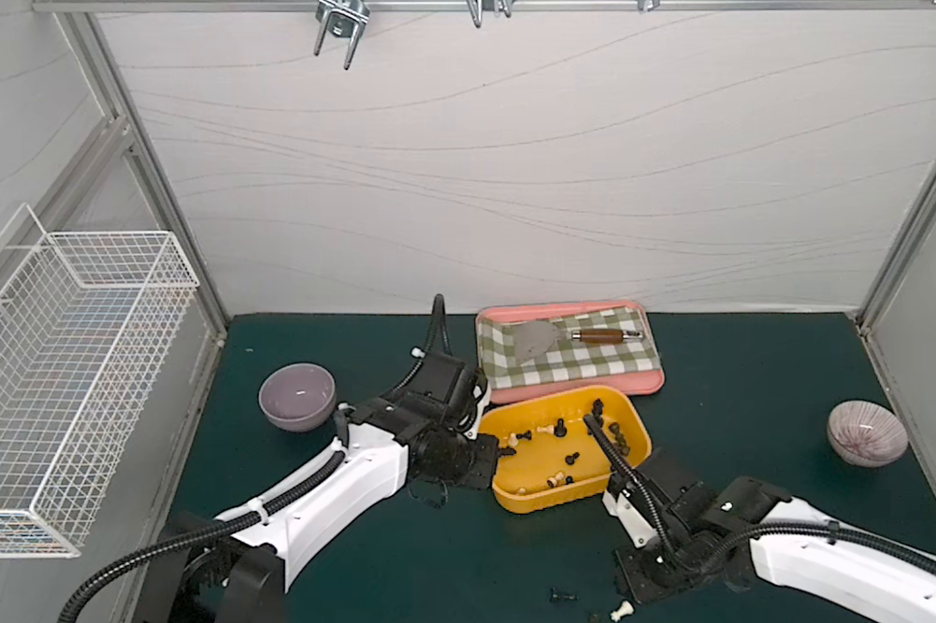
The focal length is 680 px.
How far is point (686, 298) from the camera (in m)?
1.247
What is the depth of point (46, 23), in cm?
82.0
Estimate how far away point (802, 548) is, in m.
0.552
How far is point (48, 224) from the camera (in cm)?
77.8
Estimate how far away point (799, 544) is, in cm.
55.7
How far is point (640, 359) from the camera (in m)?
1.164
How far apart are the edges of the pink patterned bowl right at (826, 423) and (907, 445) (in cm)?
11.5
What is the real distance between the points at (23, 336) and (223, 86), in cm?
42.6
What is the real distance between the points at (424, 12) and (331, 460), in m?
0.615
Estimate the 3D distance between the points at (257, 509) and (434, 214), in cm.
70.8
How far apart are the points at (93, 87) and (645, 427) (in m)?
0.882
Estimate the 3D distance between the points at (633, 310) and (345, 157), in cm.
55.5
